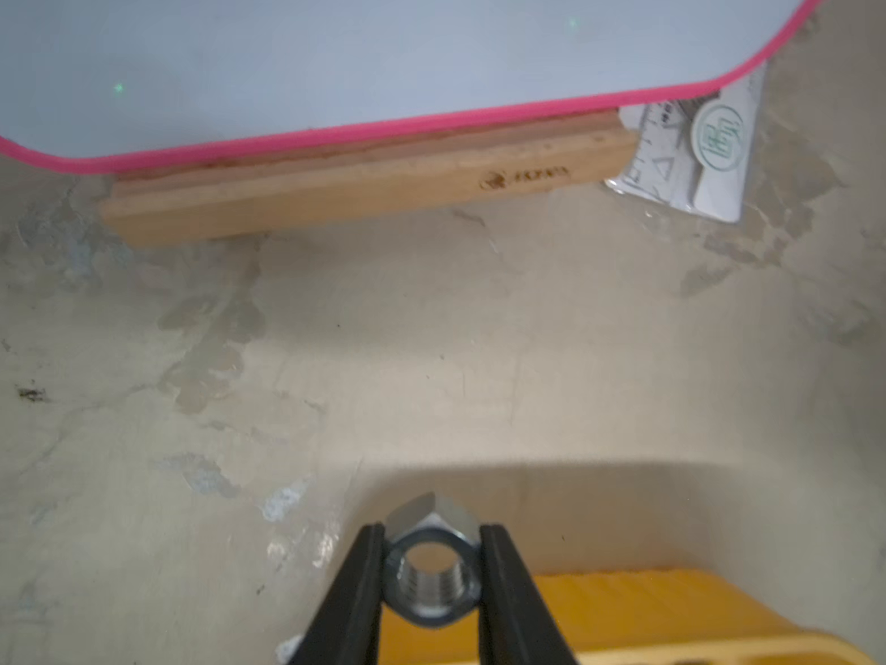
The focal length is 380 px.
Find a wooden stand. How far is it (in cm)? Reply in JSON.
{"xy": [262, 192], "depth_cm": 12.7}
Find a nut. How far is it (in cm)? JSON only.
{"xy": [432, 599], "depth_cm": 8.7}
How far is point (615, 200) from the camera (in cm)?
19.8
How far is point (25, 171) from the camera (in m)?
0.173
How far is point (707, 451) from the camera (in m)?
0.206
